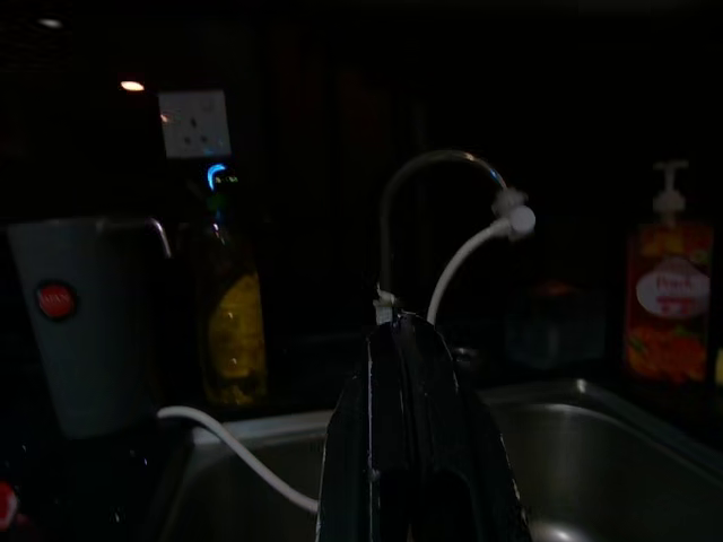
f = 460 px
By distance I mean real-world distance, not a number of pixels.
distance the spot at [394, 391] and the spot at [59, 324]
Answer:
50.7 centimetres.
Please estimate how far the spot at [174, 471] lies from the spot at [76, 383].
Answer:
14.2 centimetres.
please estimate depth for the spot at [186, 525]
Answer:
43.6 centimetres.
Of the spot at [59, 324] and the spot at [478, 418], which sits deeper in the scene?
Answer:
The spot at [59, 324].
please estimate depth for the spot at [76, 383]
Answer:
48.1 centimetres.
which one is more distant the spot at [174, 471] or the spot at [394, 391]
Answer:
The spot at [174, 471].
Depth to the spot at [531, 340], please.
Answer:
64.8 centimetres.
